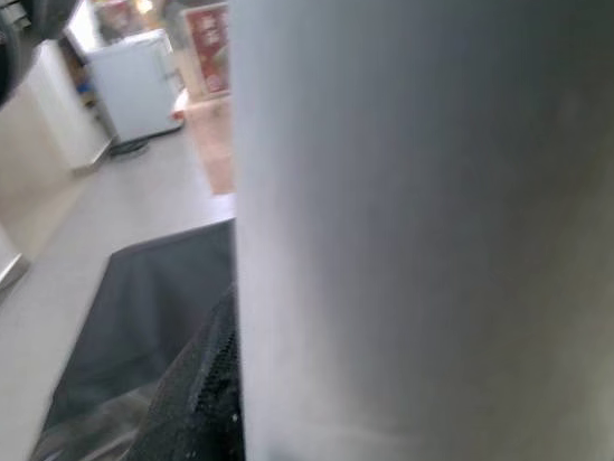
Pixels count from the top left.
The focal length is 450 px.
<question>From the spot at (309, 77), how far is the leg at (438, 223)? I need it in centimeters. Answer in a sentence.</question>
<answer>In the real scene, the spot at (309, 77) and the leg at (438, 223) are separated by 2.0 centimeters, point to point.</answer>
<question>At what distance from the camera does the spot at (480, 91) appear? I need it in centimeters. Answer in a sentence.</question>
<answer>The spot at (480, 91) has a depth from the camera of 4.2 centimeters.</answer>
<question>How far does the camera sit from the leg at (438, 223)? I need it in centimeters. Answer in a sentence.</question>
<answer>Seen from the camera, the leg at (438, 223) lies at a depth of 4.7 centimeters.</answer>
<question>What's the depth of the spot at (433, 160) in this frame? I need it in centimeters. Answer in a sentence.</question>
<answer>The distance between the lens and the spot at (433, 160) is 4.5 centimeters.</answer>
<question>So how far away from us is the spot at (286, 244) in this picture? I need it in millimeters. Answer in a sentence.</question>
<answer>The distance between the lens and the spot at (286, 244) is 54 millimeters.</answer>
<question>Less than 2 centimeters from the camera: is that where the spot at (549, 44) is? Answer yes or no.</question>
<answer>No.</answer>
